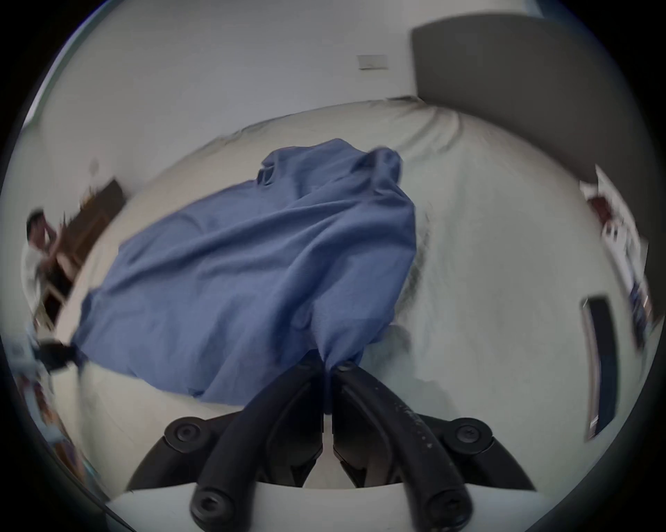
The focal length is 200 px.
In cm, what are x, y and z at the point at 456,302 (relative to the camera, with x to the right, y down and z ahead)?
(9.3, 2.7, 12.9)

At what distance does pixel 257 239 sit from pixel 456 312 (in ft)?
0.623

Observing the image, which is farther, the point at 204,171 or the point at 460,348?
the point at 204,171

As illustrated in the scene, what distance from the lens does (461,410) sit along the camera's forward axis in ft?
0.278

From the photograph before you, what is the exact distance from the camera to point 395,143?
0.319 metres

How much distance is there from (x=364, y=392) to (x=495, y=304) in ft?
0.427

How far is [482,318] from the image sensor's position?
0.117 metres

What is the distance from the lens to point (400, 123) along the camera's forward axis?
42.3 cm

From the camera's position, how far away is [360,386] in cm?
6.9

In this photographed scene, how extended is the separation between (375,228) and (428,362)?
10.2 centimetres

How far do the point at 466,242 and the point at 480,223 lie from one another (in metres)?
0.041

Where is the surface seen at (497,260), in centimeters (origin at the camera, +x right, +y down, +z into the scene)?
(15.2, -0.5, 14.2)

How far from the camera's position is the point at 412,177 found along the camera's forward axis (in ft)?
0.765

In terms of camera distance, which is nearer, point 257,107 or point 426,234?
point 426,234

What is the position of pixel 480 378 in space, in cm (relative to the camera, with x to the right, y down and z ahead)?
(9.8, 7.5, 9.4)

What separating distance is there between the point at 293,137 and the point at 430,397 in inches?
23.46

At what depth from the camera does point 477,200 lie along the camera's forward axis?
0.192m

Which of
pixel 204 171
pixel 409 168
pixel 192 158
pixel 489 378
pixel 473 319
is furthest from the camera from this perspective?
pixel 192 158

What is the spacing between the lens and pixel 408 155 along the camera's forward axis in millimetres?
277

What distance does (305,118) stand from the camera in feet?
2.108

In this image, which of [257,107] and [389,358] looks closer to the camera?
[389,358]

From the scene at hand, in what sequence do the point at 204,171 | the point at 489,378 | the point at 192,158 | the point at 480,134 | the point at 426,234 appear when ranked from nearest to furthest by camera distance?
the point at 489,378
the point at 426,234
the point at 480,134
the point at 204,171
the point at 192,158

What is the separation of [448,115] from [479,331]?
0.762 m
